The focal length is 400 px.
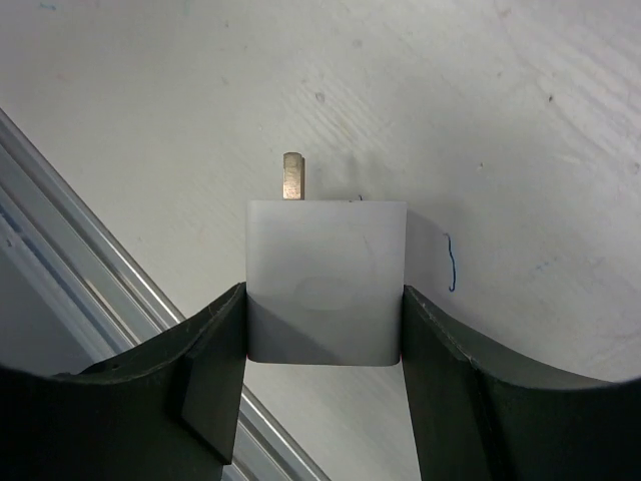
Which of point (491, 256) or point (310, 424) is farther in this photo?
point (310, 424)

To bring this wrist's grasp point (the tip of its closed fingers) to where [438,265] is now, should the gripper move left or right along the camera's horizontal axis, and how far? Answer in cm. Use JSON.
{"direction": "right", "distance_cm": 4.6}

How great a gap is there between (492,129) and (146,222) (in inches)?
7.41

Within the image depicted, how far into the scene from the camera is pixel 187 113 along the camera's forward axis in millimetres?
197

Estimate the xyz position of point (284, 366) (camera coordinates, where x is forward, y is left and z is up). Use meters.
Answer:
(0.209, 0.023, -0.063)

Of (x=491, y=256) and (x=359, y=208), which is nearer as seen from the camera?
(x=359, y=208)

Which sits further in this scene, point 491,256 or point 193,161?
point 193,161

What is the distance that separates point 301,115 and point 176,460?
0.452 feet

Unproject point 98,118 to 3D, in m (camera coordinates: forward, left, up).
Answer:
(0.225, 0.133, 0.074)

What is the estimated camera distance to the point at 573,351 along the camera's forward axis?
147 mm

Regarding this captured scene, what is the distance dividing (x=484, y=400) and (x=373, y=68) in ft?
0.431

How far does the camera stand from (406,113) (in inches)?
6.00

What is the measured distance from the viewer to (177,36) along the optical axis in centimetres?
18.9

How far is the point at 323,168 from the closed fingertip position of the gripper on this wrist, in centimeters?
5.7

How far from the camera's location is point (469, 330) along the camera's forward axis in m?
0.098

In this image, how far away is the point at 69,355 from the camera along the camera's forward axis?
291 millimetres

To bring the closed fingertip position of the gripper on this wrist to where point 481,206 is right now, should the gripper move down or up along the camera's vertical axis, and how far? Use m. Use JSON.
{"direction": "up", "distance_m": 0.033}

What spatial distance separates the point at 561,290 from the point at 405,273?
0.059 metres

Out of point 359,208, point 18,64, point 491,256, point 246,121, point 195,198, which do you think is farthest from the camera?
point 18,64

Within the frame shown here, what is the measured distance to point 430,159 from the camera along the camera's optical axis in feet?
0.501

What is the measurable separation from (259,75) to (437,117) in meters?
0.082

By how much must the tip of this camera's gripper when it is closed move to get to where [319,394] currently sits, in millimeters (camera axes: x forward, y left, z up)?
(54, 3, -58)

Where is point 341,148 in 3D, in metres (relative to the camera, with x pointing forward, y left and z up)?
(0.167, -0.005, 0.042)

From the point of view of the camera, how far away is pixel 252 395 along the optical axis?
8.81 inches

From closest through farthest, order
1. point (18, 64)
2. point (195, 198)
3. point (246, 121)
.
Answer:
point (246, 121) → point (195, 198) → point (18, 64)

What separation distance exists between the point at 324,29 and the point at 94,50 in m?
0.140

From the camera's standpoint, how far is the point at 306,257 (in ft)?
0.414
